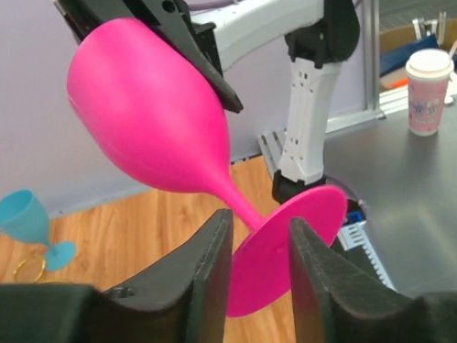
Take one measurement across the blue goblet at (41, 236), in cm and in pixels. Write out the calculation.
Real size ≈ 18.5 cm
Edge pixels: (2, 198), (68, 263)
Apparent size = √((68 - 2)² + (263 - 198)²) = 93 px
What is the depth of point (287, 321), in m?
0.64
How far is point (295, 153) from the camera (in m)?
0.63
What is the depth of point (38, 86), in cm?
79.1
